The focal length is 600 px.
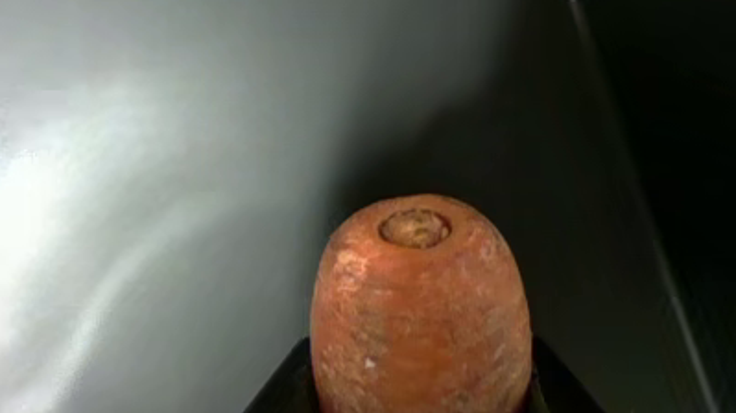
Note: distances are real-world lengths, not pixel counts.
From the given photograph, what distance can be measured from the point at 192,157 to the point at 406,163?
0.136 feet

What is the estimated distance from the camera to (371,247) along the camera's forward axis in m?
0.077

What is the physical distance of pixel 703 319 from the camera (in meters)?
0.133

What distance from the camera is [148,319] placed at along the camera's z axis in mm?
127

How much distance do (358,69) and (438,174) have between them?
0.087 feet

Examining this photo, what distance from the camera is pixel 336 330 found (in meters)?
0.075

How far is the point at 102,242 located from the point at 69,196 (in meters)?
0.011

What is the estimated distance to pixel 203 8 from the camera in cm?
11.1

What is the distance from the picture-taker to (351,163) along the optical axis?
121 millimetres

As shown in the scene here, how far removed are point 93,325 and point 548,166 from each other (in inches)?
3.85

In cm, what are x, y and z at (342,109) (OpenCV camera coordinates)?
(-0.5, -1.9, 11.8)

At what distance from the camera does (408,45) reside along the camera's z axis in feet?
0.381

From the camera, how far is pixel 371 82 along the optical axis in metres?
0.117

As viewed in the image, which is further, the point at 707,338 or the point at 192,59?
the point at 707,338

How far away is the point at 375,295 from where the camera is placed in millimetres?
73

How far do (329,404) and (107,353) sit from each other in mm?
69

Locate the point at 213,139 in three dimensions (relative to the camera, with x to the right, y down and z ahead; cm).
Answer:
(-2.9, -1.3, 11.8)

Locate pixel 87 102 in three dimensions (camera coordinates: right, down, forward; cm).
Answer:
(-5.1, -1.9, 11.4)

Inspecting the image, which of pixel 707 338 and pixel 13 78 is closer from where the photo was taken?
pixel 13 78

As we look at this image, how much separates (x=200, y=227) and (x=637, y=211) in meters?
0.093
